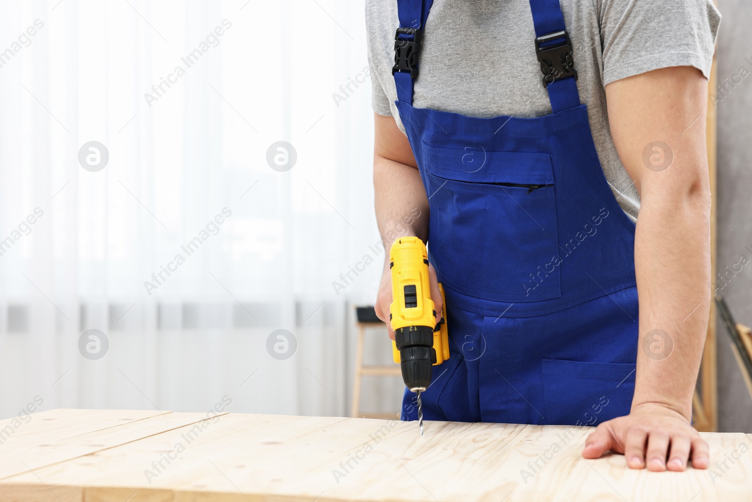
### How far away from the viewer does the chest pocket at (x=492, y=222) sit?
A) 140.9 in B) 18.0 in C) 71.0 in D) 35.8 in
D)

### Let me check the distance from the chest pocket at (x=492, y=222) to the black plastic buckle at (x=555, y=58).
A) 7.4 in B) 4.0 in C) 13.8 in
A)

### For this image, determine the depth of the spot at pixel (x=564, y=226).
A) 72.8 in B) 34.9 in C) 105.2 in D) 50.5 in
B)

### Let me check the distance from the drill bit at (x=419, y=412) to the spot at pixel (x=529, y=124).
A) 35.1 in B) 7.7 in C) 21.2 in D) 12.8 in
D)

